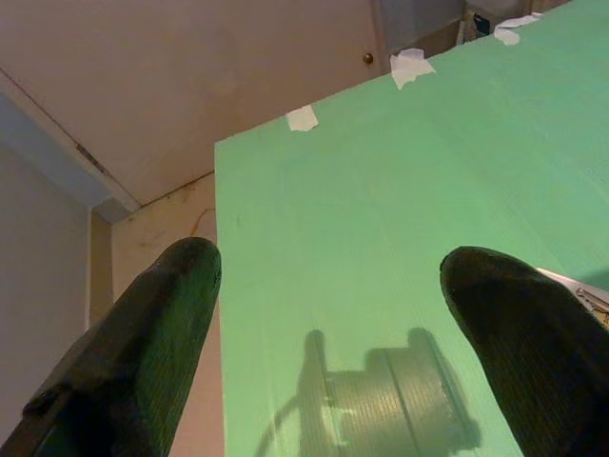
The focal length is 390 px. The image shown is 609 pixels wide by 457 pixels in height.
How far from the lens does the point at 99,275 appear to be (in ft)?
3.397

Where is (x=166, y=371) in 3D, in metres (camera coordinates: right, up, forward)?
(-0.025, -0.026, 0.070)

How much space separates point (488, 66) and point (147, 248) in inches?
38.03

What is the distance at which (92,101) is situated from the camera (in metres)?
0.928

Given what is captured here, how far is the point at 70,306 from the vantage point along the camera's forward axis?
90.5 centimetres

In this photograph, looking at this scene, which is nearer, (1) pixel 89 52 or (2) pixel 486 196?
(2) pixel 486 196

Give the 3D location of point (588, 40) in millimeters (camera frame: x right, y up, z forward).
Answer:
(288, 193, 392)

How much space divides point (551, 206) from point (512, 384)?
0.897 ft

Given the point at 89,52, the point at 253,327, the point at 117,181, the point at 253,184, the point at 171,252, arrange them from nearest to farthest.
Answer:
the point at 171,252 → the point at 253,327 → the point at 253,184 → the point at 89,52 → the point at 117,181

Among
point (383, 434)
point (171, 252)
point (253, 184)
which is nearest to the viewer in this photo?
point (171, 252)

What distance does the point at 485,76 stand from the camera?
15.93 inches

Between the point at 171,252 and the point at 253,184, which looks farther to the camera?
the point at 253,184

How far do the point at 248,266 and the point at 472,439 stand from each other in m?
0.214

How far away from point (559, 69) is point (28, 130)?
108.4 cm

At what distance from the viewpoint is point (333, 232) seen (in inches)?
13.53

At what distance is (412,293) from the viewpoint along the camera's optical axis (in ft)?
0.951

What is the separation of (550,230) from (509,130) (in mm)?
114

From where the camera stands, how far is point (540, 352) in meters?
0.065

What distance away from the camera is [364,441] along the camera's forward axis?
0.795 ft

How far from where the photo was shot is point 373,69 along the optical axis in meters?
1.105

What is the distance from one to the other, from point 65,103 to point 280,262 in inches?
33.90

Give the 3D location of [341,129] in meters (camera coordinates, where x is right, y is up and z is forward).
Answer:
(0.038, 0.110, 0.424)

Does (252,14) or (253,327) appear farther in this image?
(252,14)
